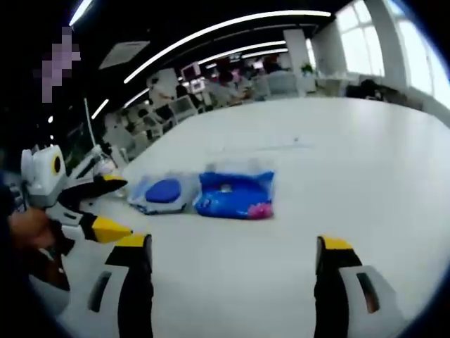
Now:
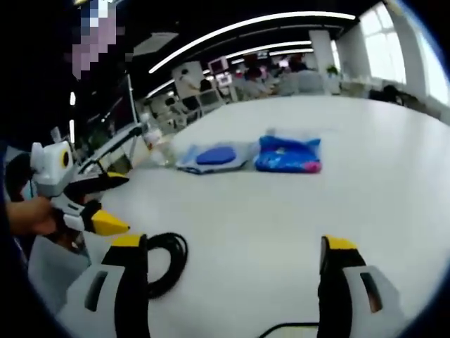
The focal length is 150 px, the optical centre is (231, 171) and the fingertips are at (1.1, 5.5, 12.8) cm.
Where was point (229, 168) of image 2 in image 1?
[171, 210]
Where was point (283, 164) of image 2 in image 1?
[226, 208]
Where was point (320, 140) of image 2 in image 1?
[273, 173]
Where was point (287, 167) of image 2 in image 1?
[230, 213]
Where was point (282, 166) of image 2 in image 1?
[225, 211]
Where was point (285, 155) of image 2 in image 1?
[232, 194]
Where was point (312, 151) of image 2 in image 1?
[264, 187]
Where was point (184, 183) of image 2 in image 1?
[135, 223]
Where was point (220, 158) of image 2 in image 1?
[164, 196]
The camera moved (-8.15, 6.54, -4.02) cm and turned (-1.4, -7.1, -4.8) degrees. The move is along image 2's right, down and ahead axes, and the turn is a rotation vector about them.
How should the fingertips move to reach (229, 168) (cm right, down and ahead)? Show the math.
In image 1: (171, 210)
Lens distortion: too large to triangulate
Depth by eye ≈ 31.3 cm
Right of the camera = (x − centre x) × depth / focal length = (229 − 231) × 31.3 / 150 = -0.4 cm
Down from the camera = (y − centre y) × depth / focal length = (168 − 171) × 31.3 / 150 = -0.6 cm
Offset = (right, down, depth) − fingertips = (-0.4, -0.6, 31.3) − (1.1, 5.5, 12.8) = (-1.5, -6.1, 18.5) cm
Between the fingers? no
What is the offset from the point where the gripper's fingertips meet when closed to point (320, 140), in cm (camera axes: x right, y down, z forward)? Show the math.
In image 1: (273, 173)
Lens distortion: too large to triangulate
Depth by eye ≈ 24.8 cm
Right of the camera ≈ 17.0 cm
Down from the camera ≈ -6.0 cm
Offset = (right, down, depth) − fingertips = (17.0, -6.0, 24.8) − (1.1, 5.5, 12.8) = (15.9, -11.5, 12.0) cm
Between the fingers? no
